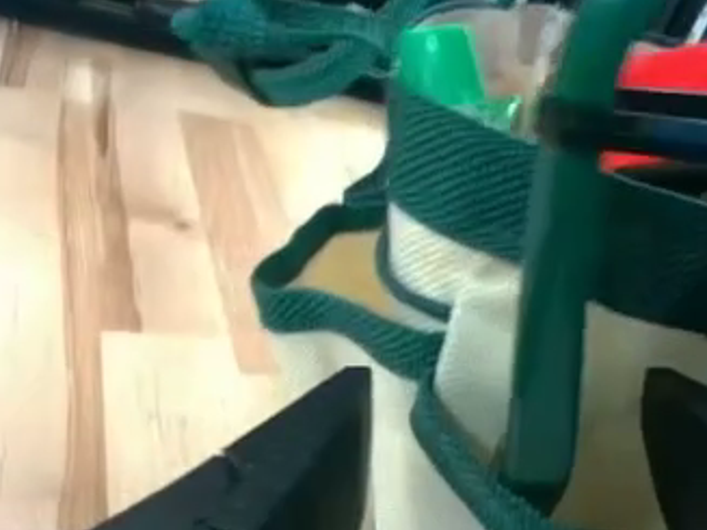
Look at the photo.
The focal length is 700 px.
closer one? the green-handled pruners at (x=558, y=290) / the spot at pixel (x=267, y=349)
green-handled pruners at (x=558, y=290)

in the picture how much farther away the spot at pixel (x=375, y=152) is than the spot at pixel (x=634, y=245)
[centimeters] Number only.
37.4

Which one's nearer, the spot at pixel (x=193, y=409) or the spot at pixel (x=643, y=284)?
spot at pixel (x=643, y=284)

Give me the range from the camera to the spot at pixel (x=104, y=444). [centimeters] Number only.
21.0

